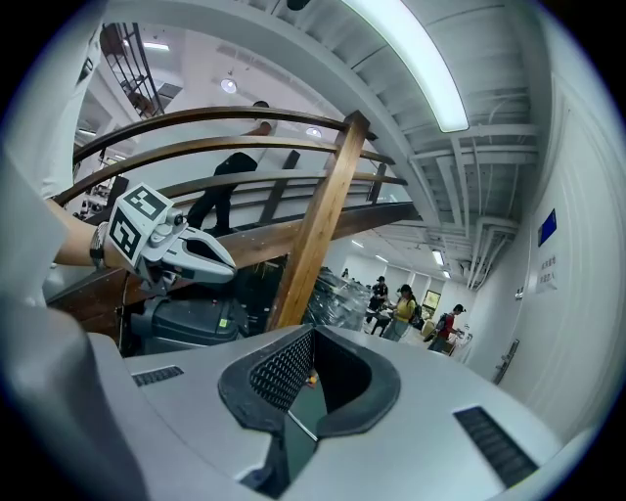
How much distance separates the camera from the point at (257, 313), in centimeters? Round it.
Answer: 135 cm
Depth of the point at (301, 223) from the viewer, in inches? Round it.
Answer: 36 in
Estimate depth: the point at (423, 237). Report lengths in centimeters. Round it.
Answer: 285 cm
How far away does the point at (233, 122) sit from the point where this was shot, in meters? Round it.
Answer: 1.36 m
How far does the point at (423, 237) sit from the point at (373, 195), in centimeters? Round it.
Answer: 146 cm
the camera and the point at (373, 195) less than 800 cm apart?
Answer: yes
